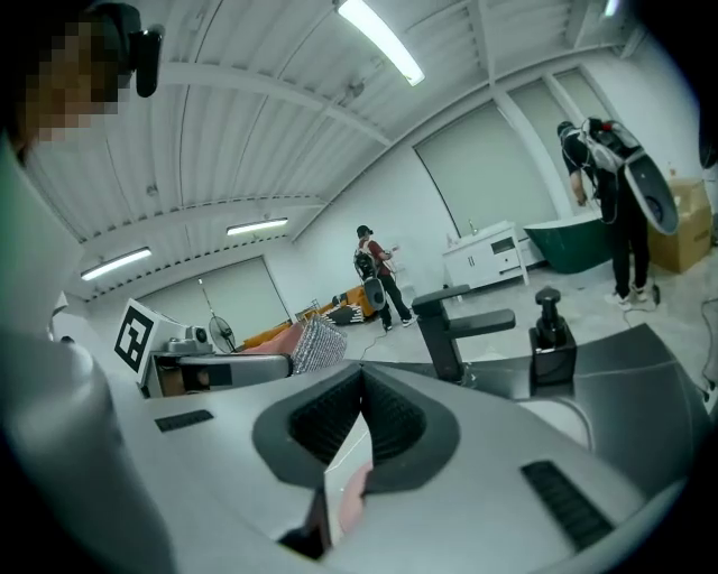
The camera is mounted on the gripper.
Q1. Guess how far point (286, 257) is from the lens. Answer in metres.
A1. 4.50 m.

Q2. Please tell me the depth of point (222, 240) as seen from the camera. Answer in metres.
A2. 2.99 m.

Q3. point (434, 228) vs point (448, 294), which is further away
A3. Point (434, 228).

